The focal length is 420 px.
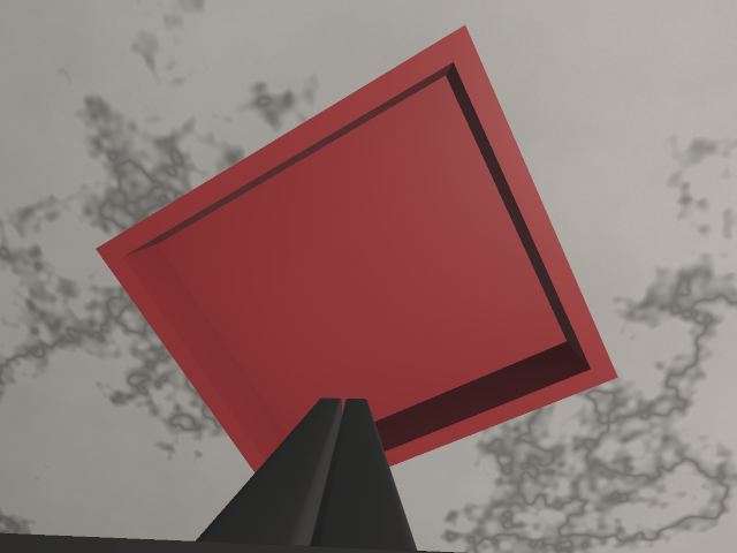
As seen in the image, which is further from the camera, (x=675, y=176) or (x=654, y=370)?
(x=654, y=370)

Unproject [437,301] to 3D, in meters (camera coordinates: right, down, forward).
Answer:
(0.028, 0.010, 0.169)

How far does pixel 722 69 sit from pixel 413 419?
0.548ft

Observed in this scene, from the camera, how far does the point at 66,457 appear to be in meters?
0.21

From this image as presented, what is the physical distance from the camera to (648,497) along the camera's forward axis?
19.1 centimetres

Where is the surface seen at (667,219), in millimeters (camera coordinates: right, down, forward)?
(112, -21, 156)

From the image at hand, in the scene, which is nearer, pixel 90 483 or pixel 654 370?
pixel 654 370

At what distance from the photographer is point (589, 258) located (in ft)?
0.53

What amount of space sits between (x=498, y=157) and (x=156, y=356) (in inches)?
6.56

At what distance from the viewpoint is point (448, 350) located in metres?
0.17

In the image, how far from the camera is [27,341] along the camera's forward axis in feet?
0.63

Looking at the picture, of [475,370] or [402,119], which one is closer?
[402,119]

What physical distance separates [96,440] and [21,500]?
64mm

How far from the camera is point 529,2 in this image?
0.14 m

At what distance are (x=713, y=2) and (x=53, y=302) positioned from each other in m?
0.28

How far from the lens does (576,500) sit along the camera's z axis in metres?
0.20

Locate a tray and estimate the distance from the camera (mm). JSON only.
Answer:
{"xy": [371, 271], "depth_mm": 168}

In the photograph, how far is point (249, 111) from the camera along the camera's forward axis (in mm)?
157
